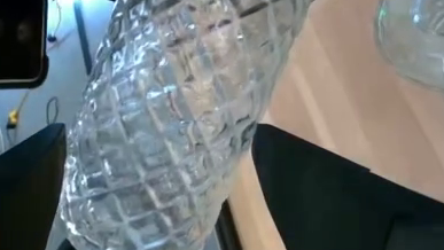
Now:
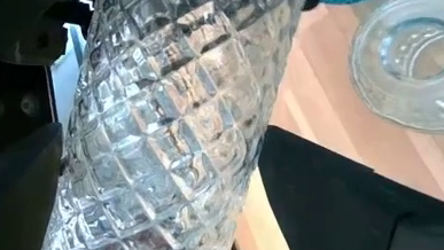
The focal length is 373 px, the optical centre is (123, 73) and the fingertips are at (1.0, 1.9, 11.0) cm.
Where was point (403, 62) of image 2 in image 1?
[433, 19]
